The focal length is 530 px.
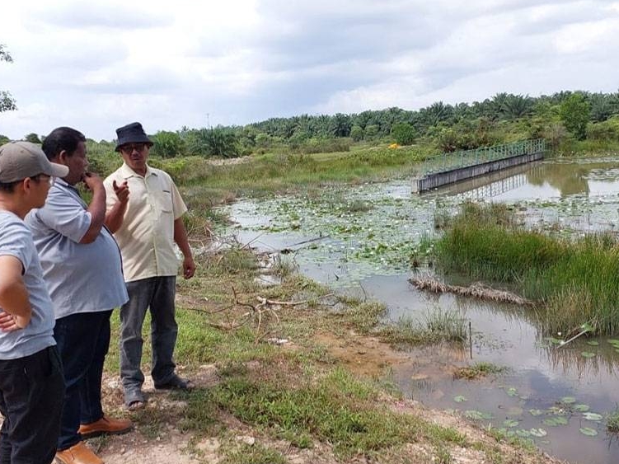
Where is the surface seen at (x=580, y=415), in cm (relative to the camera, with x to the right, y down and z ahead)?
(200, 136, 395)

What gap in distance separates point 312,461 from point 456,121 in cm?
5615

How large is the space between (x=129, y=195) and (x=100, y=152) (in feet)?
78.1

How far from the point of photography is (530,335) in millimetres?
5655

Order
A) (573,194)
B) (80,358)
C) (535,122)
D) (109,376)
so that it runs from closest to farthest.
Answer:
(80,358)
(109,376)
(573,194)
(535,122)

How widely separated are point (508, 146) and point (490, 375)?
27358 mm

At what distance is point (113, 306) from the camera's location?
2.61 m

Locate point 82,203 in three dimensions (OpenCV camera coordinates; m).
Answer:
(-1.11, -0.14, 2.57)

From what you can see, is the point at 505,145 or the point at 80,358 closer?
the point at 80,358

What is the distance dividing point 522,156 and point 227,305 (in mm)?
29186

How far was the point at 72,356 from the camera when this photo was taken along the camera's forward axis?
2555 millimetres

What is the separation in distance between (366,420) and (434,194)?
16750mm

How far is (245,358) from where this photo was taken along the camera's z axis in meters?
4.25

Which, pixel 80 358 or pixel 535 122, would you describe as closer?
pixel 80 358

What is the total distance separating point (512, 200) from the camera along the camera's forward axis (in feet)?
54.7

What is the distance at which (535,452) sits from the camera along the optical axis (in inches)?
129

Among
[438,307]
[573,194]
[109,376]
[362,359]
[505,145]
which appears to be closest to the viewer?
[109,376]

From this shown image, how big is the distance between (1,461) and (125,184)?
142 centimetres

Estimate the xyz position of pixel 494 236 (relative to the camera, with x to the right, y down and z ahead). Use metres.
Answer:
(2.73, 0.07, 7.90)

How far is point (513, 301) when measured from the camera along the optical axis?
6578 mm

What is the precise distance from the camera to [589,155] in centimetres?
3458

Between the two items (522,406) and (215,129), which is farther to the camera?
(215,129)

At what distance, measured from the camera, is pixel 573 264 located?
20.8 ft
